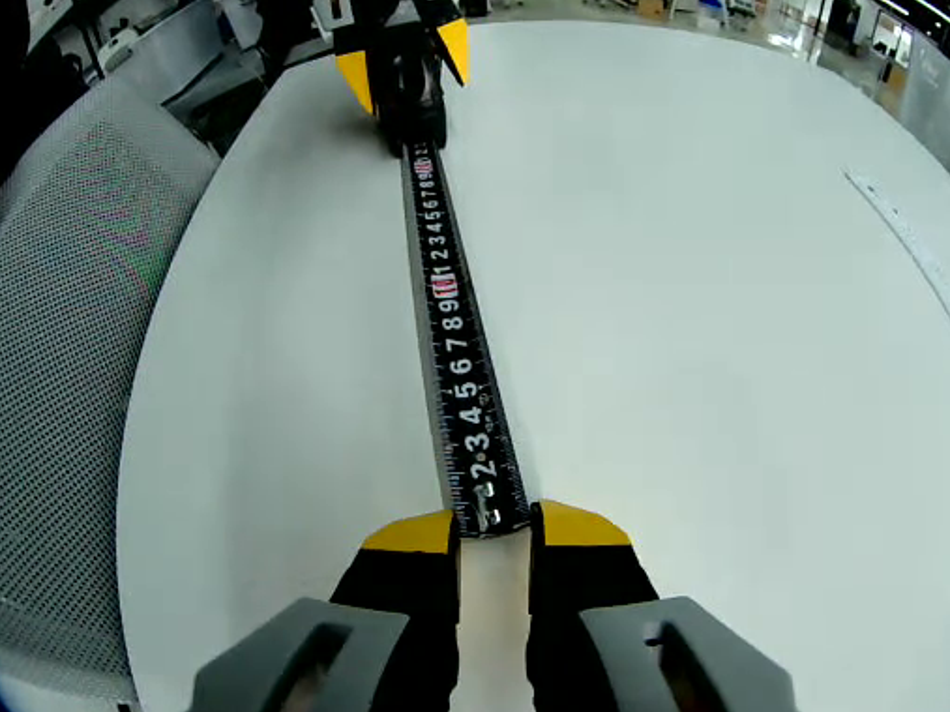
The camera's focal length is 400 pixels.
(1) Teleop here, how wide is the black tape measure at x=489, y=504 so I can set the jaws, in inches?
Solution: 0.9 in.
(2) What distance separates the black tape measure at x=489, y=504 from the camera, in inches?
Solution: 4.3 in.
